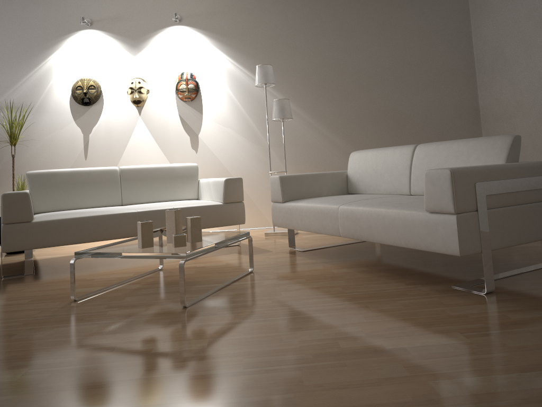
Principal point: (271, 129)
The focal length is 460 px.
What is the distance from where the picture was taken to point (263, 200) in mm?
5046

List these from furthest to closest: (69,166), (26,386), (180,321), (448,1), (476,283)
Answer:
(448,1), (69,166), (476,283), (180,321), (26,386)

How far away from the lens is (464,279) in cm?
240

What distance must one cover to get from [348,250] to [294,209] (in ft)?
1.71

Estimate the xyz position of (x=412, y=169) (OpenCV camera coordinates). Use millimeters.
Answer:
(957, 271, 3143)

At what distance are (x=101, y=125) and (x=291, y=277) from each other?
10.5 feet

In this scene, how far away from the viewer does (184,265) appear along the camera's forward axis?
3.21m

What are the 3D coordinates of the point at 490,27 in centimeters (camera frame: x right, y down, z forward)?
(234, -108, 494)

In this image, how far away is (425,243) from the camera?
2.22 metres

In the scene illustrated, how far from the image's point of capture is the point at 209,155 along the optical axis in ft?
16.6

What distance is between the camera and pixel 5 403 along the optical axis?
52.6 inches

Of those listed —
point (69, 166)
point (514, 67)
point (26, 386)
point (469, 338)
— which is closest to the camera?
point (26, 386)

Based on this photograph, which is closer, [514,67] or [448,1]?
[514,67]

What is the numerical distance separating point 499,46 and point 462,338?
394 cm

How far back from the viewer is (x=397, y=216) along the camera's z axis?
7.82 ft

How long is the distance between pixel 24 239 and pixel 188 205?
1163 mm

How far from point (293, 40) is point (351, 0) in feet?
2.68

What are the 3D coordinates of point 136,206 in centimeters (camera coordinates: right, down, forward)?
(-107, 62, 371)

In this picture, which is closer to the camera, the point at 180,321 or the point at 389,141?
the point at 180,321

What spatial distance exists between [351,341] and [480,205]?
93 cm

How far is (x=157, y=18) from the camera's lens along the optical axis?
5.17m

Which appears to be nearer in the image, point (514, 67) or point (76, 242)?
point (76, 242)

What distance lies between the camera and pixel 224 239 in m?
2.61
